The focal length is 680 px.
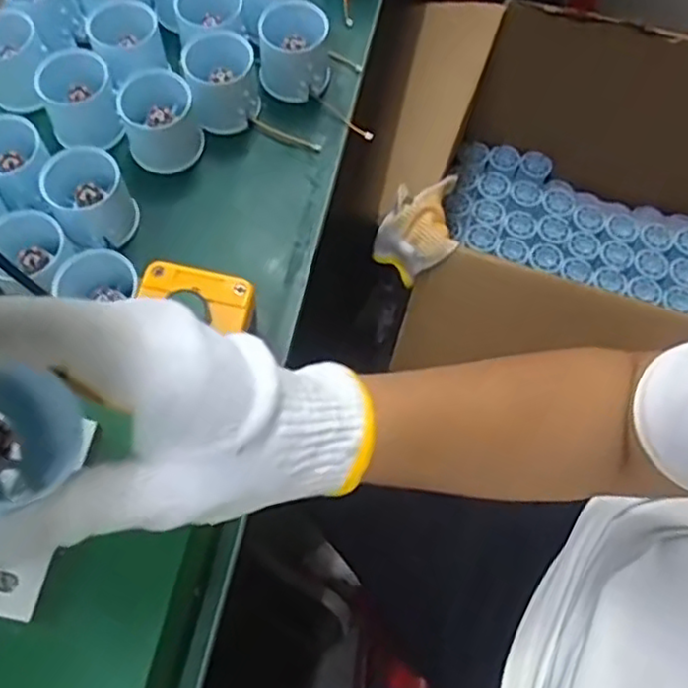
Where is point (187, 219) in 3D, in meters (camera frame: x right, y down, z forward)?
(-0.117, -0.093, 0.506)

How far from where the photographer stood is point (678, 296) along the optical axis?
3.860 ft

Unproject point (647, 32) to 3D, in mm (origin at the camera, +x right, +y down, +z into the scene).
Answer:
(439, -452, 1003)

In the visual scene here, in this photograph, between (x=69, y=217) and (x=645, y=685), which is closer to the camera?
(x=645, y=685)

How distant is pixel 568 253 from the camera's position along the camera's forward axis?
1205 mm

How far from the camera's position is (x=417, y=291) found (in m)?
0.867

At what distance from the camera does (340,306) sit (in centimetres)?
133.5

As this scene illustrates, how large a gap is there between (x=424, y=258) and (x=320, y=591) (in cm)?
52.6

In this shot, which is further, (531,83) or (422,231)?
(531,83)

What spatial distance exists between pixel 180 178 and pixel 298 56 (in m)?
0.127

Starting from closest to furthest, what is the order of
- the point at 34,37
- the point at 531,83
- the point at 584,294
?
the point at 34,37 → the point at 584,294 → the point at 531,83

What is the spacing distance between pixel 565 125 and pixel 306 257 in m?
0.922

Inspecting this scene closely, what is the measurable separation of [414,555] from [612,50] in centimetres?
84.7

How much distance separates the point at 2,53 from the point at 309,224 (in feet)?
0.873

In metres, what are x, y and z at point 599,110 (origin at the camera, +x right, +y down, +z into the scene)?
(0.436, -0.398, 1.180)

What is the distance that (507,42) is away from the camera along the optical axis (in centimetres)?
109.4

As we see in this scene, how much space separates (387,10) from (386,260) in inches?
16.24

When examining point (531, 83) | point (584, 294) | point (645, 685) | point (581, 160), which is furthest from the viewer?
point (581, 160)

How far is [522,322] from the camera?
32.62 inches

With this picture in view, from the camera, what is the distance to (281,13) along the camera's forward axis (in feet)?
1.708

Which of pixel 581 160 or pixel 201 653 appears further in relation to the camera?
pixel 581 160

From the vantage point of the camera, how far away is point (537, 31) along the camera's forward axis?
41.53 inches

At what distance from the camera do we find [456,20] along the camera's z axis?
101.7 centimetres
